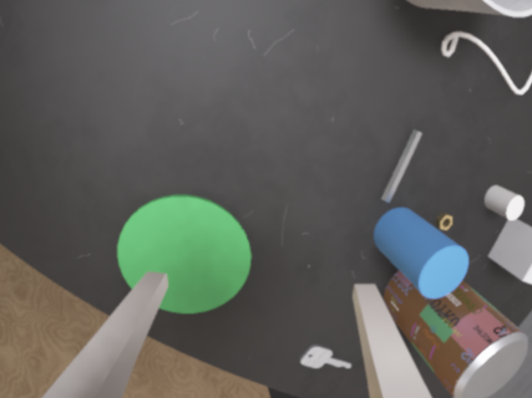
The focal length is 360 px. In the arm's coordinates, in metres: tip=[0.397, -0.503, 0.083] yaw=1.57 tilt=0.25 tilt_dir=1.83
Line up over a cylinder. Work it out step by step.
Cylinder: at (421, 253)
Spot straight below the gripper: (231, 178)
Gap right in the picture ≈ 0.114 m
Gap up in the picture ≈ -0.036 m
Picture right, in the arm's axes = (cos(yaw), sin(yaw)) = (cos(1.57), sin(1.57)) = (0.001, 1.000)
Picture up, in the arm's axes = (-sin(yaw), cos(yaw)) = (-1.000, 0.001)
Move = gap right × picture right + gap up × picture up = 0.114 × (0.001, 1.000) + (-0.036) × (-1.000, 0.001) = (0.036, 0.114) m
Goal = tip + move = (0.397, -0.503) + (0.036, 0.114) = (0.433, -0.389) m
Distance to move = √(0.036² + 0.114²) = 0.120 m
Lined up before the move (within 0.02 m)? 0.120 ≥ 0.02, so no
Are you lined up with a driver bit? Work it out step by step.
Driver bit: at (401, 166)
Spot straight below the gripper: (231, 178)
Gap right in the picture ≈ 0.123 m
Gap up in the picture ≈ 0.008 m
Picture right, in the arm's axes = (cos(yaw), sin(yaw)) = (cos(1.57), sin(1.57)) = (0.001, 1.000)
Picture up, in the arm's axes = (-sin(yaw), cos(yaw)) = (-1.000, 0.001)
Move = gap right × picture right + gap up × picture up = 0.123 × (0.001, 1.000) + 0.008 × (-1.000, 0.001) = (-0.008, 0.123) m
Goal = tip + move = (0.397, -0.503) + (-0.008, 0.123) = (0.389, -0.380) m
Distance to move = √((-0.008)² + 0.123²) = 0.123 m
Lined up (within 0.02 m)? 0.123 ≥ 0.02, so no
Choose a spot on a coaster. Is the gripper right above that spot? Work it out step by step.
Coaster: at (186, 251)
Spot straight below the gripper: (231, 178)
Gap right in the picture ≈ -0.034 m
Gap up in the picture ≈ -0.052 m
Picture right, in the arm's axes = (cos(yaw), sin(yaw)) = (cos(1.57), sin(1.57)) = (0.001, 1.000)
Picture up, in the arm's axes = (-sin(yaw), cos(yaw)) = (-1.000, 0.001)
Move = gap right × picture right + gap up × picture up = -0.034 × (0.001, 1.000) + (-0.052) × (-1.000, 0.001) = (0.052, -0.034) m
Goal = tip + move = (0.397, -0.503) + (0.052, -0.034) = (0.449, -0.537) m
Distance to move = √(0.052² + (-0.034)²) = 0.062 m
Lined up (within 0.02 m)? 0.062 ≥ 0.02, so no
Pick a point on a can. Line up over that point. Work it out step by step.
Can: at (459, 337)
Spot straight below the gripper: (231, 178)
Gap right in the picture ≈ 0.135 m
Gap up in the picture ≈ -0.086 m
Picture right, in the arm's axes = (cos(yaw), sin(yaw)) = (cos(1.57), sin(1.57)) = (0.001, 1.000)
Picture up, in the arm's axes = (-sin(yaw), cos(yaw)) = (-1.000, 0.001)
Move = gap right × picture right + gap up × picture up = 0.135 × (0.001, 1.000) + (-0.086) × (-1.000, 0.001) = (0.086, 0.135) m
Goal = tip + move = (0.397, -0.503) + (0.086, 0.135) = (0.483, -0.368) m
Distance to move = √(0.086² + 0.135²) = 0.160 m
Lined up before the move (within 0.02 m)? 0.160 ≥ 0.02, so no
